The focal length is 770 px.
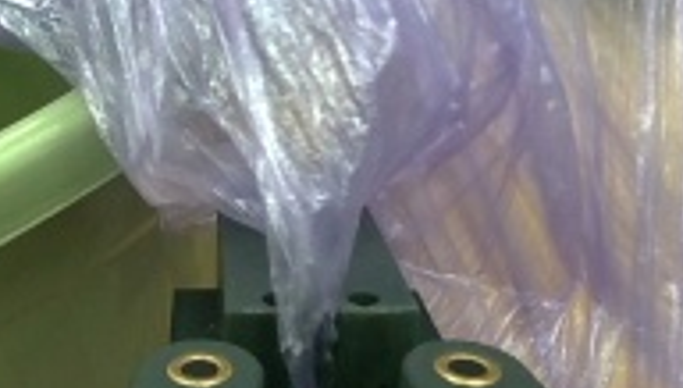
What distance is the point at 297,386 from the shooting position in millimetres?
84

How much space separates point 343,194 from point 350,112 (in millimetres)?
11

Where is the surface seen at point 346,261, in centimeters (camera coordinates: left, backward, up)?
(0.0, -9.2, -0.8)

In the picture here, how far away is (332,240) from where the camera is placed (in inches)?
3.62

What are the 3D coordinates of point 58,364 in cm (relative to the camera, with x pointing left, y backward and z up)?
(4.7, -12.2, -2.8)

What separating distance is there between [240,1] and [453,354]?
5.2cm

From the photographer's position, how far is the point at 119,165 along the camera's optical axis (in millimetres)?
87

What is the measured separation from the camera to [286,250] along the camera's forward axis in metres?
0.09

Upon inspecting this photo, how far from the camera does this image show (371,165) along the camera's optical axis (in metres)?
0.10

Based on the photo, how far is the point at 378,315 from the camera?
0.272 ft

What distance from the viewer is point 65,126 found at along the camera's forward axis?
89 mm

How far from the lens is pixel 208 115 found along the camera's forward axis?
0.313 feet

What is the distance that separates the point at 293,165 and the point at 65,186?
0.03 m

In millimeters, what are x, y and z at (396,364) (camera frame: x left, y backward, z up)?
(-6, -84, -18)

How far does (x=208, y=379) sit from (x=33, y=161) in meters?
0.04

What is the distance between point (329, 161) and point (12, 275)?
0.05 meters

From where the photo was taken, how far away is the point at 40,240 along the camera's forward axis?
106mm
